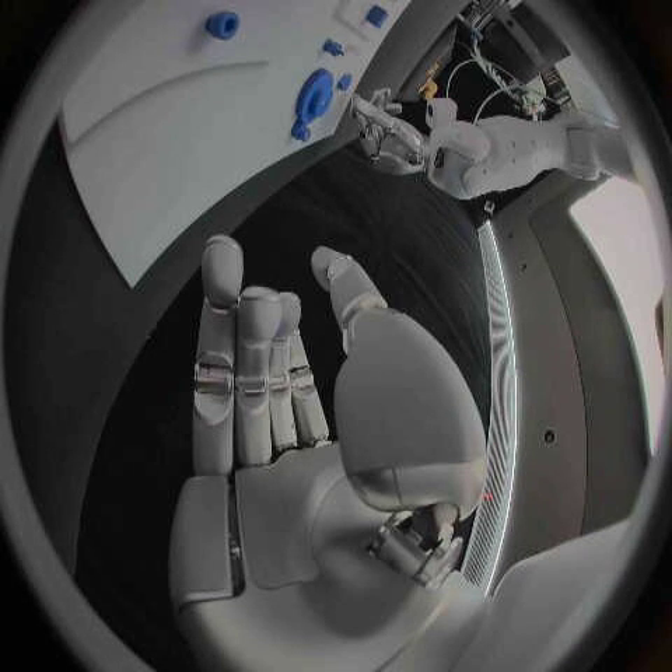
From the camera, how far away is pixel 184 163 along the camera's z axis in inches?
3.82

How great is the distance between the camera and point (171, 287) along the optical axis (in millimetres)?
187

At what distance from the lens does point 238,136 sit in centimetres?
12.9

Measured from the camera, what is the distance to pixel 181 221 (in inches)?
5.33
